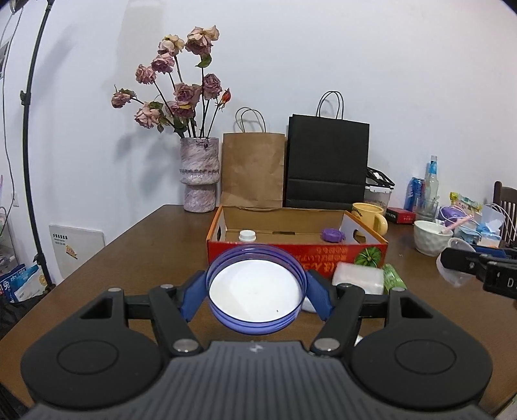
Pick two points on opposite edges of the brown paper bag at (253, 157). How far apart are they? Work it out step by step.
True size ≈ 20.6 cm
Endpoints: (222, 156), (284, 159)
Size in pixels = sqrt((284 - 222)^2 + (159 - 156)^2) = 62 px
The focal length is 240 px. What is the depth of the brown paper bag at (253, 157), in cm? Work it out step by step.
Distance = focal length * true size / size in pixels = 240 * 20.6 / 62 = 79.7 cm
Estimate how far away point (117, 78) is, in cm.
73.6
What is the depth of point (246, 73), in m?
0.734
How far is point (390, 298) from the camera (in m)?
0.084
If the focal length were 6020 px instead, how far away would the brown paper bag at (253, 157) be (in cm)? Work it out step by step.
Distance = focal length * true size / size in pixels = 6020 * 20.6 / 62 = 2000.2 cm
